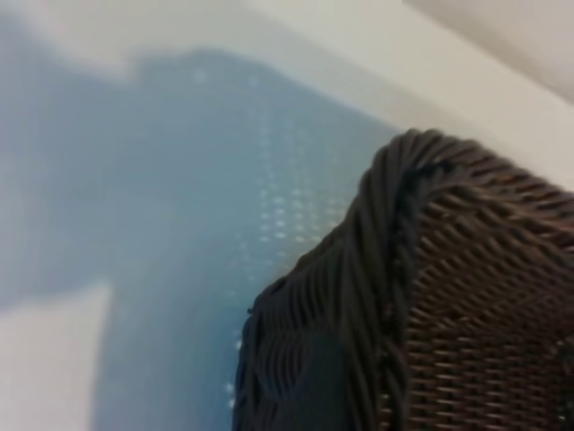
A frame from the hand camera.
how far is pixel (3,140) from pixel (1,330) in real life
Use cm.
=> Best guess: 7.6 centimetres.
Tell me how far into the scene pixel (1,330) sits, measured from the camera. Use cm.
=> Estimated at 17.7 centimetres.
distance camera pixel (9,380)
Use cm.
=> It's roughly 17.6 centimetres from the lens.
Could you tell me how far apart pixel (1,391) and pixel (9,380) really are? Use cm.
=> I'd say 0.5 centimetres.
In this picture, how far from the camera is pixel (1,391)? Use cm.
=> Looks like 17.4 centimetres.
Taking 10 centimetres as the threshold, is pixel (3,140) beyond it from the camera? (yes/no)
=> Yes
